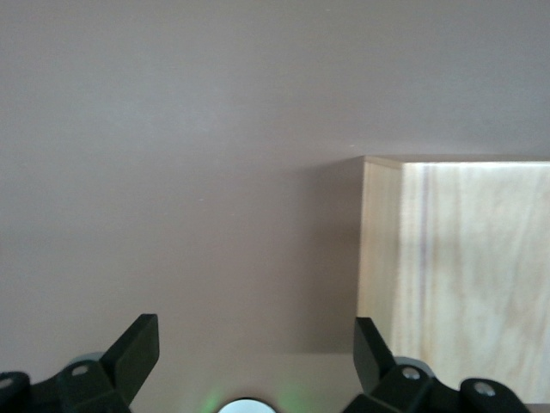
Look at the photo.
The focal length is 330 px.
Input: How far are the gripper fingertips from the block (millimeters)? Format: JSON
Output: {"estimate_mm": 364}
